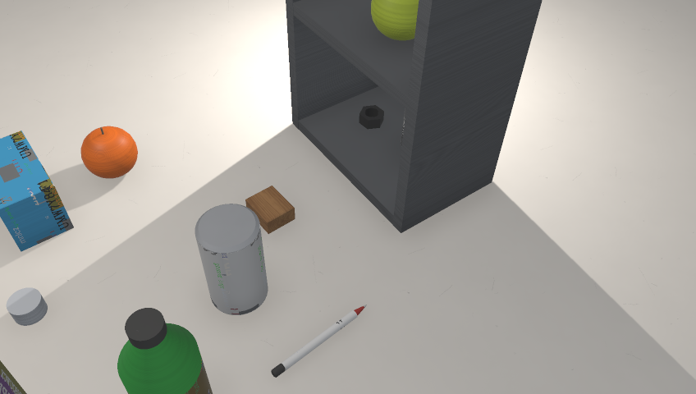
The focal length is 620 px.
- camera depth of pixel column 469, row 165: 30.7 in
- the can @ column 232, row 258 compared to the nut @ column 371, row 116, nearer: the can
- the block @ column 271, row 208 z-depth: 30.5 in
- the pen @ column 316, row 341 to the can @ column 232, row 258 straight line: 5.3 in
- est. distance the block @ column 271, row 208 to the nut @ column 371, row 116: 9.2 in
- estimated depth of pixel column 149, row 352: 19.3 in
